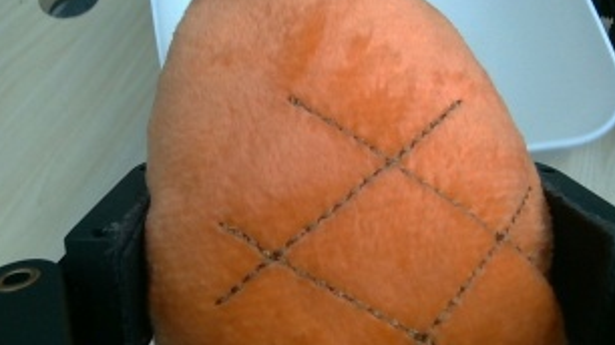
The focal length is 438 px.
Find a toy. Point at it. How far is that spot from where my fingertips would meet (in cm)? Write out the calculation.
Where the fingertips would meet: pixel (338, 183), depth ≈ 11.4 cm
Toy: pixel (349, 205), depth ≈ 6.4 cm
Forward = object depth - fingertip depth = 6.4 - 11.4 = -5.0 cm
Right of the fingertips ≈ -0.3 cm
Down from the fingertips ≈ 0.0 cm
Total distance = √(forward² + right² + down²) = √((-5.0)² + (-0.3)² + 0.0²) = 5.0 cm
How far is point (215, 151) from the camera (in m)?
0.067
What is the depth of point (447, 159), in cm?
6.7
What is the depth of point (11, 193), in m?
0.292
